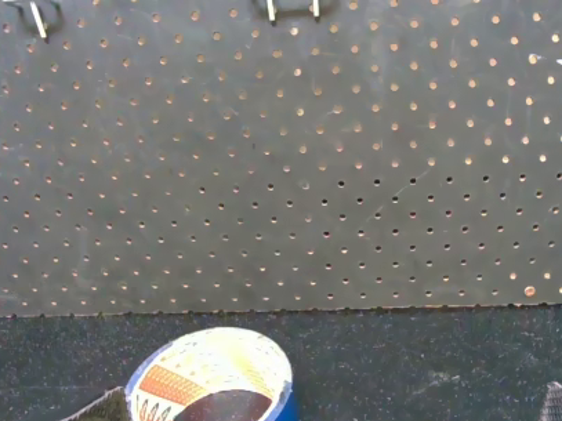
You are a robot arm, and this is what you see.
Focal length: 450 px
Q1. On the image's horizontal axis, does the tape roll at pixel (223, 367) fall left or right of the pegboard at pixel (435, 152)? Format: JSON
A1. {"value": "left"}

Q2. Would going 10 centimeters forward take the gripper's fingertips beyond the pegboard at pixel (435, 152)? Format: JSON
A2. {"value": false}

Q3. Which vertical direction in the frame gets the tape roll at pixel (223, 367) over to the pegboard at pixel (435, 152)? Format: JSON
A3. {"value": "up"}

